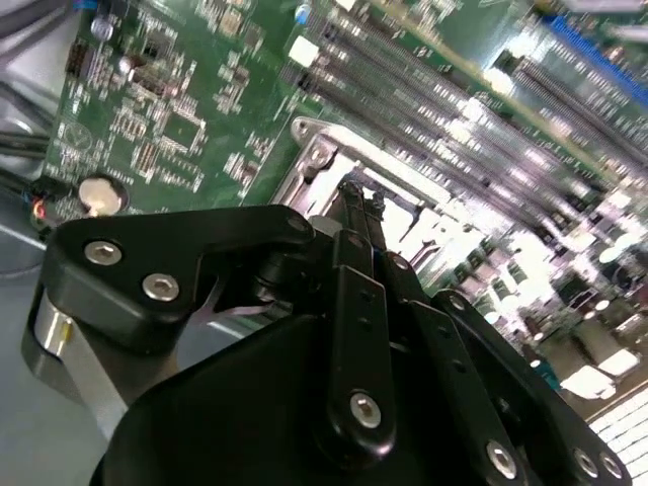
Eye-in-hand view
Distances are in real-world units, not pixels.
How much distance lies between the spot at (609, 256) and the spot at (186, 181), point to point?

approx. 0.208 m

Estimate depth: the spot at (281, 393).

approx. 0.068 m

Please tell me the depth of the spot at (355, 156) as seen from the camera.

approx. 0.179 m

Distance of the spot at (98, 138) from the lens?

approx. 0.182 m

